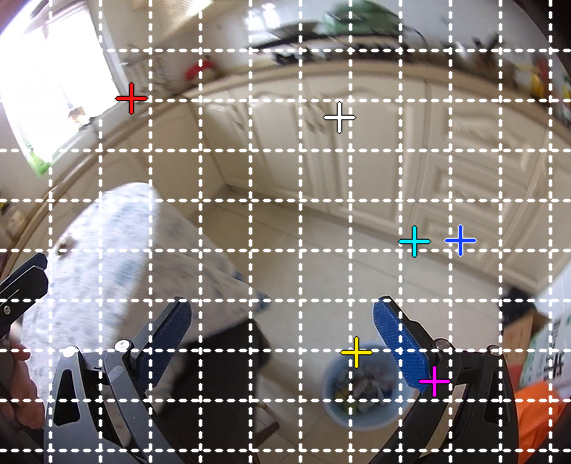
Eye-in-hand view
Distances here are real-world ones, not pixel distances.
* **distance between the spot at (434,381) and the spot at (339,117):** 74 centimetres
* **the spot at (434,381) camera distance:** 5 centimetres
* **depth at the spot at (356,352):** 50 centimetres
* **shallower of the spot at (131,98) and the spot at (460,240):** the spot at (460,240)
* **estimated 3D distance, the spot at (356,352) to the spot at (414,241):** 55 centimetres
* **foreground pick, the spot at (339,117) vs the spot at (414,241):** the spot at (339,117)
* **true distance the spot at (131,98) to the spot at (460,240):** 208 centimetres
